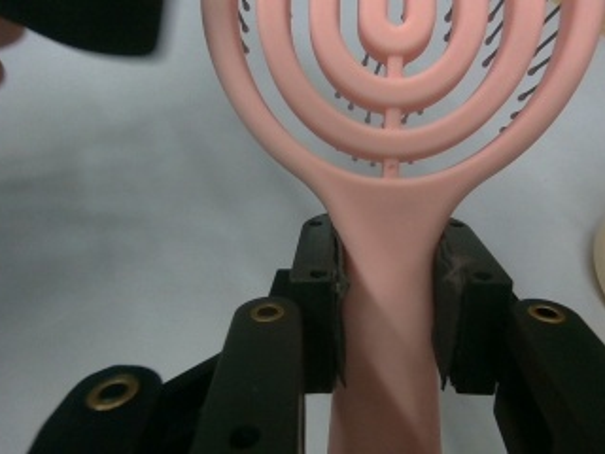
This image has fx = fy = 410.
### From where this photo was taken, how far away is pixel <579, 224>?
22.3 cm

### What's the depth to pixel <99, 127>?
28.8 cm

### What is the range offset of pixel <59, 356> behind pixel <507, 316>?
13.9 cm

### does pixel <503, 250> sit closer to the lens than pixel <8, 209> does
Yes

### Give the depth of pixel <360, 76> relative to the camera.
8.0 cm

